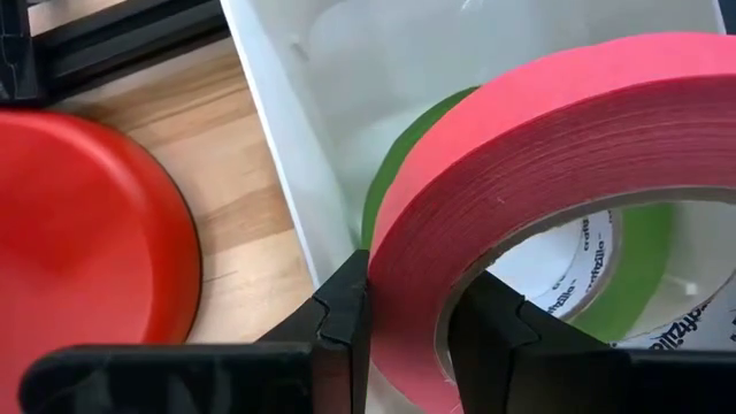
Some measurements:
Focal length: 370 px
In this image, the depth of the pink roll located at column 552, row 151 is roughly 64 millimeters.
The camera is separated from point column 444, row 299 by 82 millimeters.
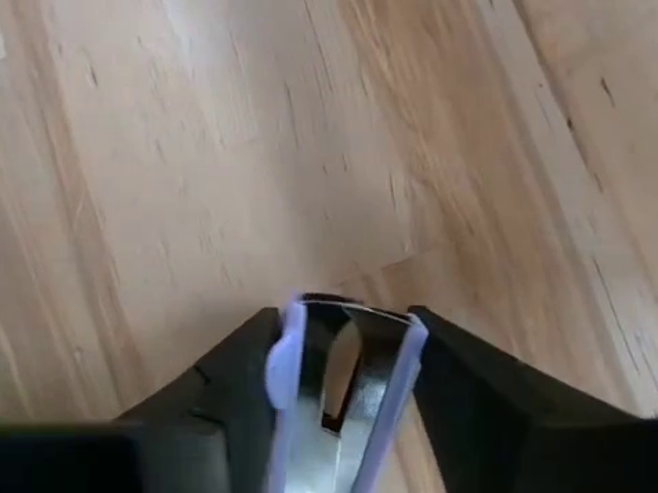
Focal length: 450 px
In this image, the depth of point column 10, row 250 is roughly 113 millimeters.
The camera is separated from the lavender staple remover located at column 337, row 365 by 94 millimeters.
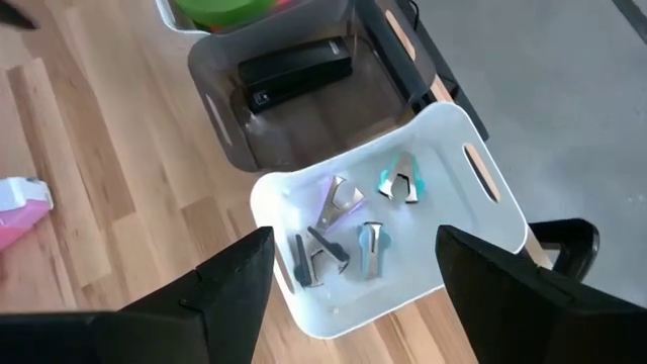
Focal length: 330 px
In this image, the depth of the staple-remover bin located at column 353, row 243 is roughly 324 millimeters.
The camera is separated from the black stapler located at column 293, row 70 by 324 millimeters.
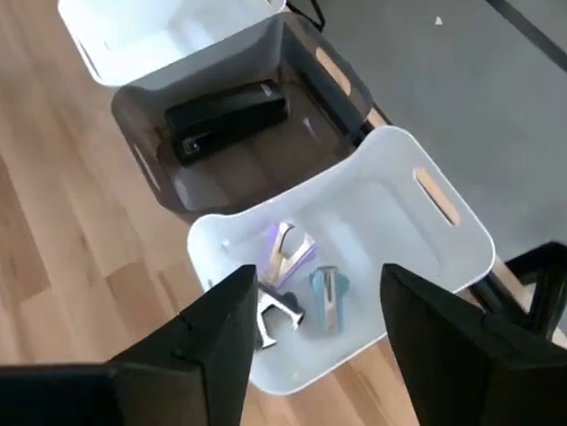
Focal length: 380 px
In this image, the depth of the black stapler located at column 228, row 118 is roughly 365 millimeters.
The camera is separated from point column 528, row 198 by 1306 millimeters.
